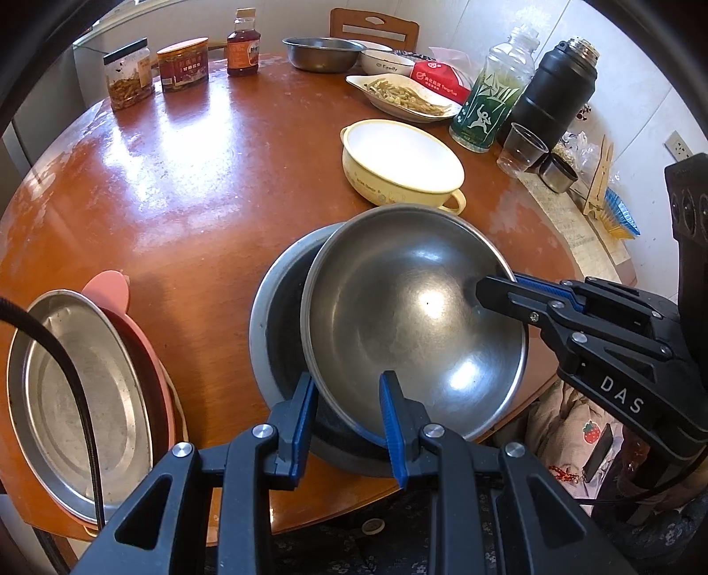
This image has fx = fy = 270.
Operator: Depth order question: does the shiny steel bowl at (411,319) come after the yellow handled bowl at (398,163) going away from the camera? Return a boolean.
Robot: False
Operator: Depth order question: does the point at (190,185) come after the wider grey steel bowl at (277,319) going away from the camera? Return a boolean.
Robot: True
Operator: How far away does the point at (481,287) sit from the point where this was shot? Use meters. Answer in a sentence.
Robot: Measured from the camera, the point at (481,287) is 0.136 meters away.
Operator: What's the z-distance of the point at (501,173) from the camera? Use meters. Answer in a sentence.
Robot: The point at (501,173) is at a depth of 0.322 meters.
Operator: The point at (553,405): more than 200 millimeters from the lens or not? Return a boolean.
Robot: True
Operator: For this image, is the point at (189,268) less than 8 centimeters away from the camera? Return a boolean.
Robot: False
